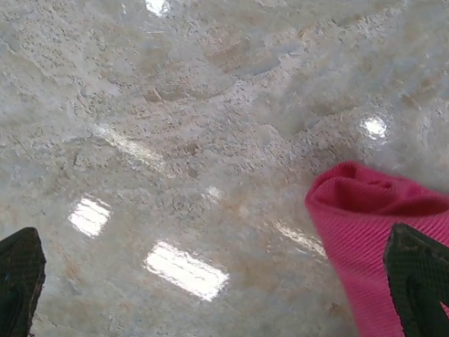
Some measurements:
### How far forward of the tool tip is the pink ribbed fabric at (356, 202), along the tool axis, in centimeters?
6.8 cm

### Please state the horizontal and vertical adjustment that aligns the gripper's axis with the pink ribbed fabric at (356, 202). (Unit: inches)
Right: 2.8 in and down: 1.6 in

